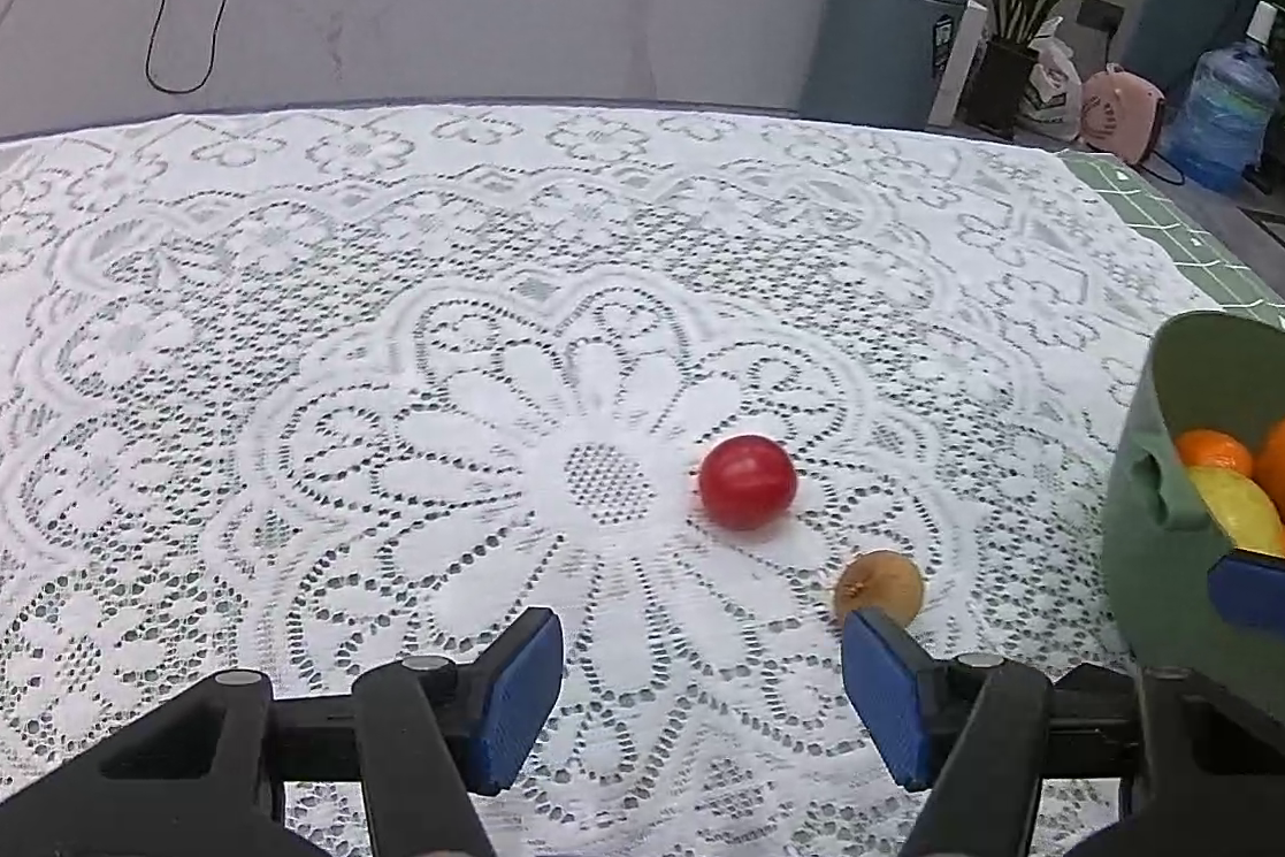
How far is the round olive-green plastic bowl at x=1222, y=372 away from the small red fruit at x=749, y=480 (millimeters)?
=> 209 mm
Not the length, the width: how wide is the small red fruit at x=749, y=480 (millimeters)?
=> 31 mm
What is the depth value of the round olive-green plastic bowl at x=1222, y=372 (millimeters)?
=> 309 mm
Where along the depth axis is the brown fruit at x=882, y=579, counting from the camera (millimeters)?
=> 247 mm
